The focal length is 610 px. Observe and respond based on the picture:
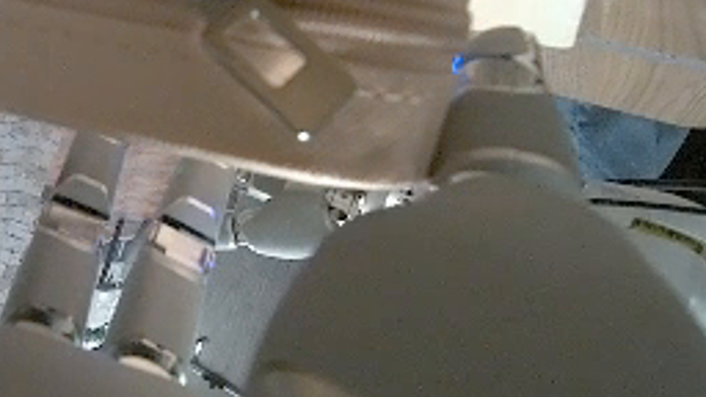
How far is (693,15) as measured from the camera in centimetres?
53.6

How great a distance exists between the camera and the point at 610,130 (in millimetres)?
934

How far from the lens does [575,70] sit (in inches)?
29.17

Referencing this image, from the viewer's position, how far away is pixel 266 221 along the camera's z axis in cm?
39.9

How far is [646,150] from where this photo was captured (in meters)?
0.945

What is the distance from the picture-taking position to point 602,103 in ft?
2.740
